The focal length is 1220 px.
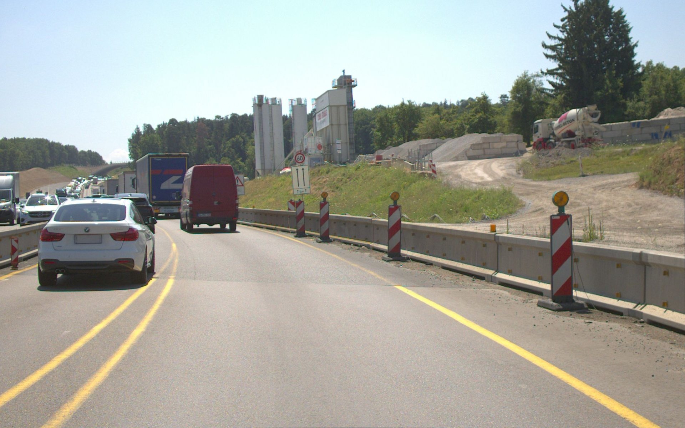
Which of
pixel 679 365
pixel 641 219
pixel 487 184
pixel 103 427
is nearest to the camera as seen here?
pixel 103 427

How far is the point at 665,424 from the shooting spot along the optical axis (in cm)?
797

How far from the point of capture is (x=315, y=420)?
820 cm

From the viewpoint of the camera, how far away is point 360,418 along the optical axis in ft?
27.5

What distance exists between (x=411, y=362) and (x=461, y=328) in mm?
2703

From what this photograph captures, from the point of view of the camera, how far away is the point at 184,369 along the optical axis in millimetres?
10893

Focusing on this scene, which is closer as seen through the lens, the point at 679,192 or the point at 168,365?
the point at 168,365

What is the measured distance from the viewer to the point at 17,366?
36.6ft

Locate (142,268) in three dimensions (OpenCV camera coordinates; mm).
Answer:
(-3195, 942, 19777)

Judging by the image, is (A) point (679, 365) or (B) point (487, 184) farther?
(B) point (487, 184)

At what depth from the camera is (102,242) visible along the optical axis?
1965 centimetres

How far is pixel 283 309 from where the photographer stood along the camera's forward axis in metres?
16.3

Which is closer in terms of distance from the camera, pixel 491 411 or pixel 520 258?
pixel 491 411

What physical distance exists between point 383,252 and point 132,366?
19.0 metres

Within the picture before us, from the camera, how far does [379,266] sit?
24.9m

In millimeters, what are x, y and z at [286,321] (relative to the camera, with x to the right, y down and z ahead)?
(-642, 1337, 14659)

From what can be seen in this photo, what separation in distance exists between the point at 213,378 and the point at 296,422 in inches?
83.4

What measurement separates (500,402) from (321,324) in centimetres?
566

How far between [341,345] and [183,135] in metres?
65.9

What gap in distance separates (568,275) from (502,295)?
2.35m

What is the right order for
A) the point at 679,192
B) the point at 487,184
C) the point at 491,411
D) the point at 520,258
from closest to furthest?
1. the point at 491,411
2. the point at 520,258
3. the point at 679,192
4. the point at 487,184

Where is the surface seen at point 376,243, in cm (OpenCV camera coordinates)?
(95, 88, 3228)

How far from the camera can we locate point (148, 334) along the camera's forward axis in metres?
13.6
